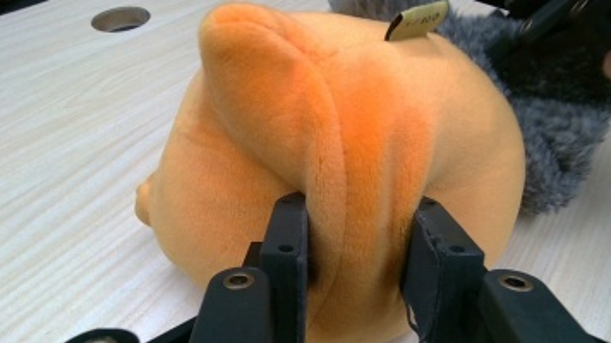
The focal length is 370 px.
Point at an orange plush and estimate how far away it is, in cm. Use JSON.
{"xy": [332, 114], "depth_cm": 8.3}
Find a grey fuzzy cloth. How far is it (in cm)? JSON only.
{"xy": [563, 98], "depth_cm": 16.0}
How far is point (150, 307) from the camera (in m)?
0.162
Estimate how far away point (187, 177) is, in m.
0.105
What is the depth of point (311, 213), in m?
0.089
